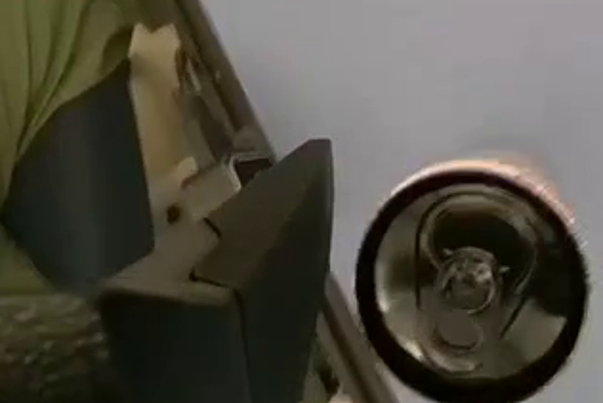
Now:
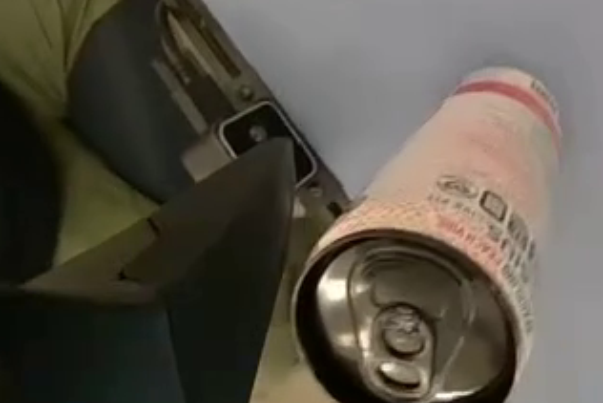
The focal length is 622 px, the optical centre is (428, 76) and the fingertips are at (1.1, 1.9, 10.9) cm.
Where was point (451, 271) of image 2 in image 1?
[524, 215]
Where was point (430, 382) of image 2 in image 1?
[485, 347]
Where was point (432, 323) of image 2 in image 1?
[498, 276]
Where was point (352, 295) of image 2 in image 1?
[420, 247]
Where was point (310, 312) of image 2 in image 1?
[368, 285]
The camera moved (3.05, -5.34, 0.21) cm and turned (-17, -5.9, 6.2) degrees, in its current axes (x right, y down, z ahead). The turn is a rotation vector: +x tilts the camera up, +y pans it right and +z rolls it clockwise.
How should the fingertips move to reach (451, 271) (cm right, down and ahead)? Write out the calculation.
In image 1: (524, 215)
Lens distortion: small
Corrected for the turn = (524, 215) rotated by (17, 5.9, -6.2) degrees = (593, 15)
Parallax in y = 15 - 271 = -256 px
Pixels from centre = 15 - 76 = -61 px
Depth = (focal length * move down - pixels from centre * move ahead) / parallax = (622 * (-5.34) - (-61) * 0.21) / (-256) = (-3321.48 - (-12.81)) / (-256) = -3308.67 / (-256) = 12.9 cm
Right of the camera = (x - centre x) * depth / focal length = (451 - 428) * 12.9 / 622 = 0.5 cm
Down from the camera = (y - centre y) * depth / focal length = (271 - 76) * 12.9 / 622 = 4.0 cm
From the fingertips = (right, down, depth) - fingertips = (0.5, 4.0, 12.9) - (1.1, 1.9, 10.9) = (-0.6, 2.1, 2.0) cm
Between the fingers? no
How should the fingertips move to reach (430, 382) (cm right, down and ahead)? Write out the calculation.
In image 1: (485, 347)
Lens distortion: small
Corrected for the turn = (485, 347) rotated by (17, 5.9, -6.2) degrees = (562, 140)
Parallax in y = 140 - 382 = -242 px
Pixels from centre = 140 - 76 = 64 px
Depth = (focal length * move down - pixels from centre * move ahead) / parallax = (622 * (-5.34) - 64 * 0.21) / (-242) = (-3321.48 - 13.44) / (-242) = -3334.92 / (-242) = 13.8 cm
Right of the camera = (x - centre x) * depth / focal length = (430 - 428) * 13.8 / 622 = 0.0 cm
Down from the camera = (y - centre y) * depth / focal length = (382 - 76) * 13.8 / 622 = 6.8 cm
From the fingertips = (right, down, depth) - fingertips = (0.0, 6.8, 13.8) - (1.1, 1.9, 10.9) = (-1.1, 4.9, 2.9) cm
Between the fingers? no
